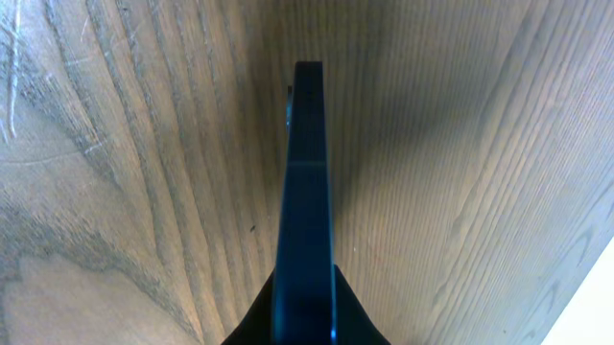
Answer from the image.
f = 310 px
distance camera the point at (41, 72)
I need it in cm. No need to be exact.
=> Maybe 9 centimeters.
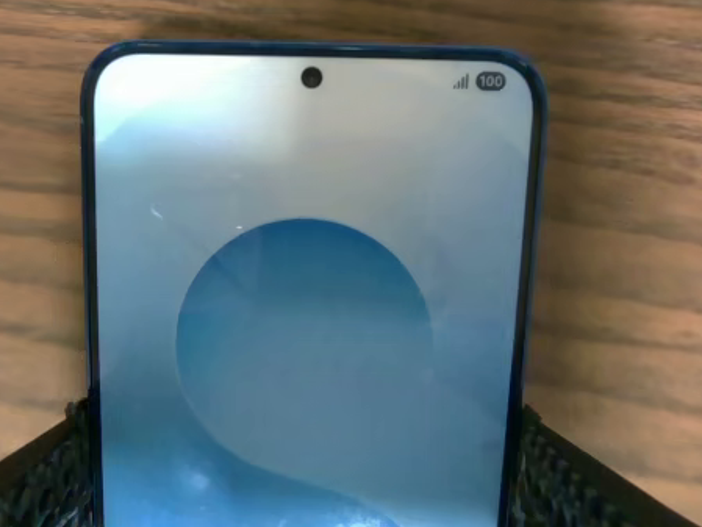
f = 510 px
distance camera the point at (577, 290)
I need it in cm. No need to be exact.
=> Maybe 10 centimeters.
